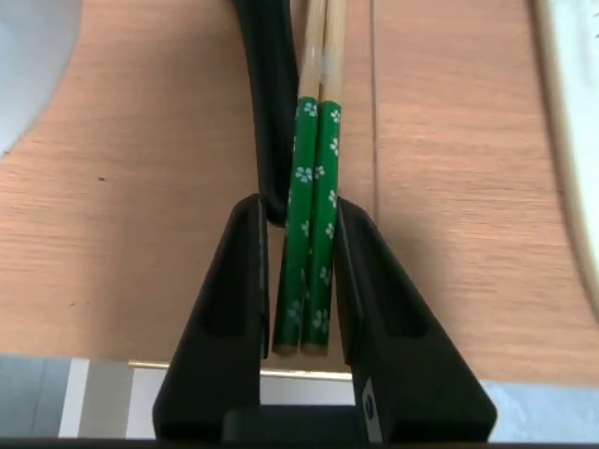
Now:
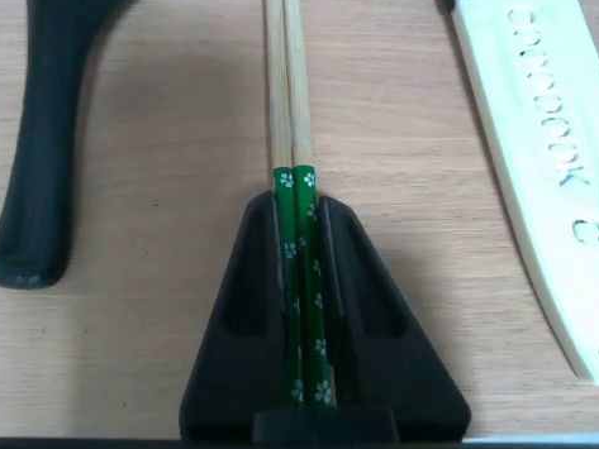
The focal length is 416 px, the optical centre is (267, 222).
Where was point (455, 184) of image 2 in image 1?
[517, 162]
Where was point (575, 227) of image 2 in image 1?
out of view
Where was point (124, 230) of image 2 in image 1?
[229, 180]
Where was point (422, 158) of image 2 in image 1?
[489, 137]
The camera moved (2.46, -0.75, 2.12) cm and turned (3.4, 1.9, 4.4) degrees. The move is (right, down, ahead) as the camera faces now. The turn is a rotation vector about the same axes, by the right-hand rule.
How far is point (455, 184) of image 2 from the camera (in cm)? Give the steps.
In image 1: (517, 162)
Lens distortion: small
Without the rotation = (517, 162) rotated by (-3.4, -1.9, -4.4) degrees = (492, 170)
Disparity in x = 492 - 455 = 37 px
Pixels from centre = 492 - 267 = 225 px
Depth = (focal length * move right - pixels from centre * move ahead) / disparity = (416 * 2.46 - 225 * 2.12) / 37 = (1023.36 - 477) / 37 = 546.36 / 37 = 14.8 cm
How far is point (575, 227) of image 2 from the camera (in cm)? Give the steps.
In image 1: out of view, so can't triangulate
Depth: about 12.5 cm
